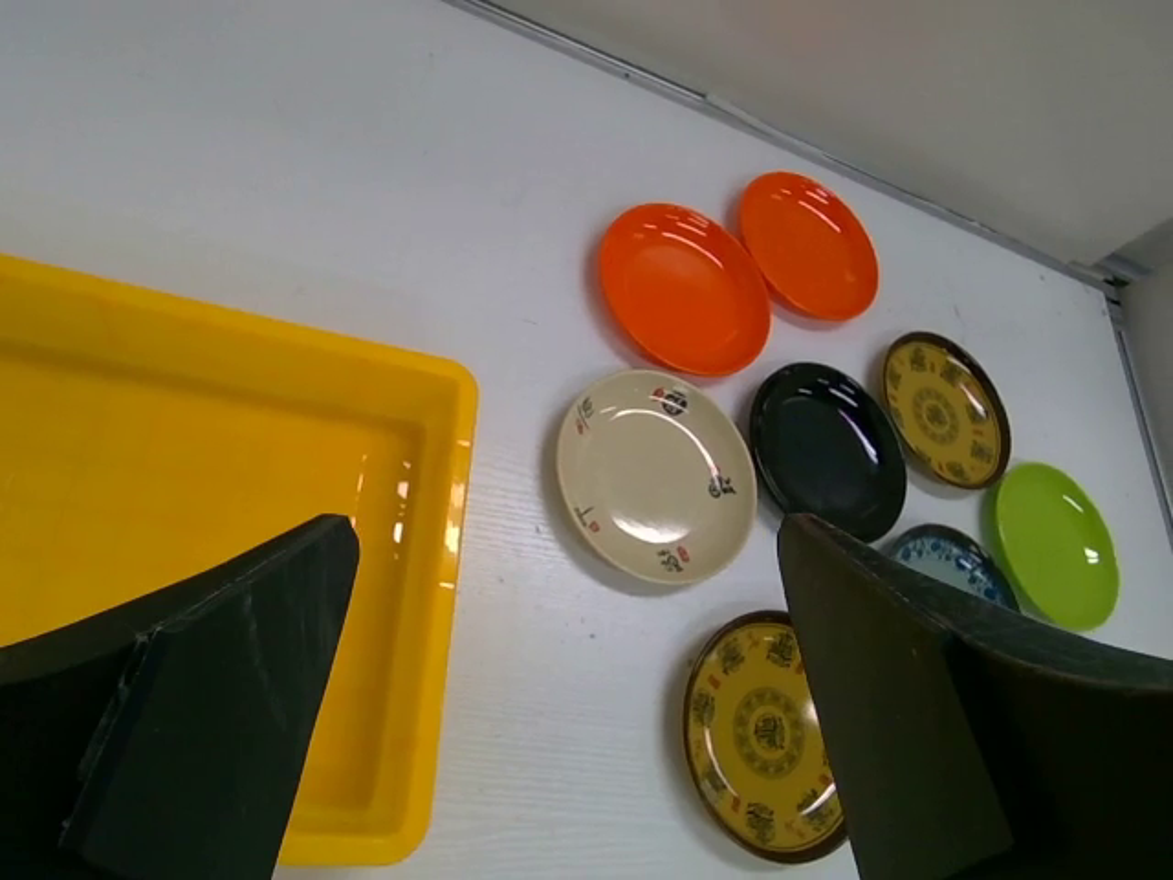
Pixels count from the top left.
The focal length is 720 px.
Operator: I need the gold plate at [946, 407] at the orange plate at [686, 294]. Do I move it left or right in the picture?
Robot: left
Operator: quick one: does the orange plate at [686, 294] move right or left to get to the blue plate at [939, 550]?
Robot: right
Operator: Toward the orange plate at [686, 294] in the image: is the blue plate at [939, 550] moved up or down?
Robot: up
Operator: For the gold plate at [946, 407] to reach the blue plate at [939, 550], which vertical direction in the image does it need to move?
Robot: down
Operator: Does the orange plate at [686, 294] measure under 30 centimeters across? Write 1 for yes and 0 for no.
Robot: 1
